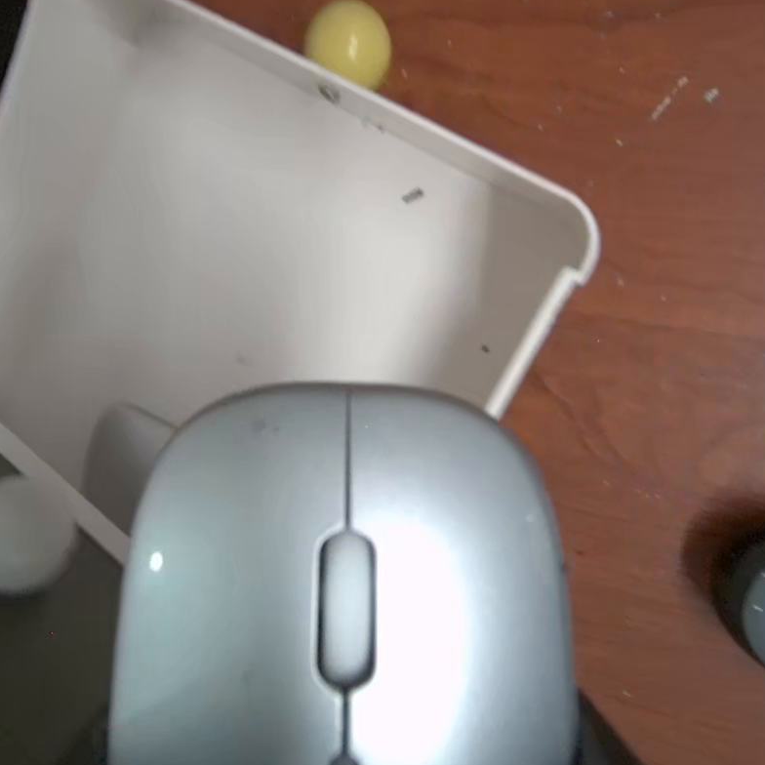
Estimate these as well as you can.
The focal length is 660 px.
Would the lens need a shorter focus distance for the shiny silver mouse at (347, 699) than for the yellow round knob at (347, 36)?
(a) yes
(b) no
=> a
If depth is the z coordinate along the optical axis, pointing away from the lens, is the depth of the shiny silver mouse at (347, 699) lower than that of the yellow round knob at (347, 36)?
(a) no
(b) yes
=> b
